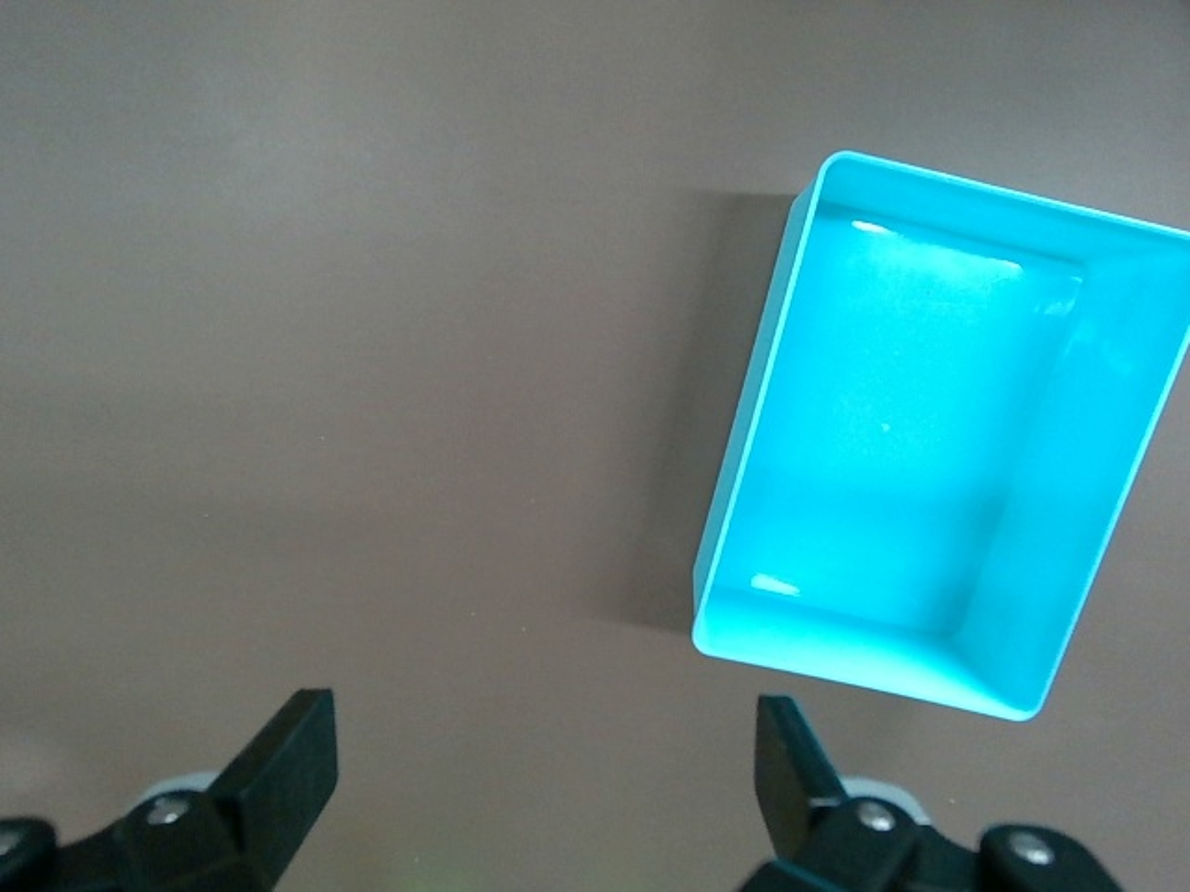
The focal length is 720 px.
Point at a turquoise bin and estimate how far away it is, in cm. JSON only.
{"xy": [941, 437], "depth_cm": 54.1}
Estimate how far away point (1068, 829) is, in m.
0.609
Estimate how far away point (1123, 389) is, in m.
0.459
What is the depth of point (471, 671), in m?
0.590
